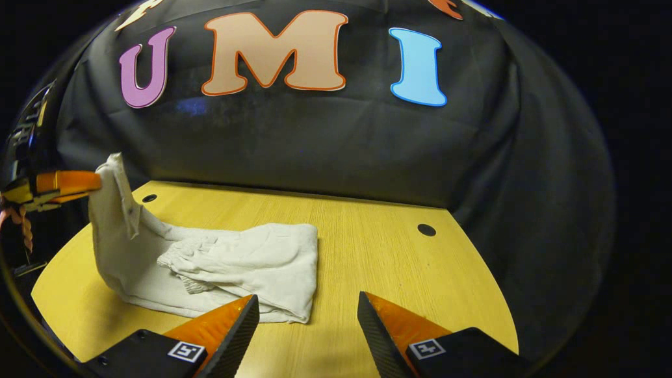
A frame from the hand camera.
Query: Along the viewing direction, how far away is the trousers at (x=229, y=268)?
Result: 0.28 meters
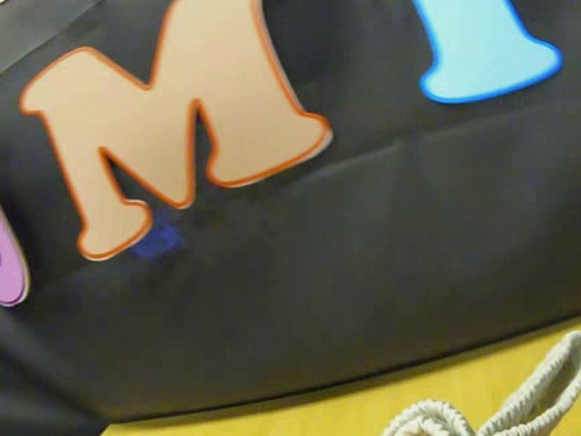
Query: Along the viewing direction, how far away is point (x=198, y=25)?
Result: 0.50 meters
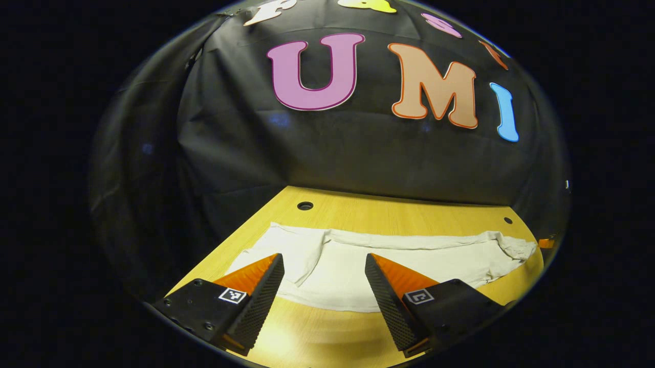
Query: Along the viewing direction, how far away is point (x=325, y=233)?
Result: 0.38 meters
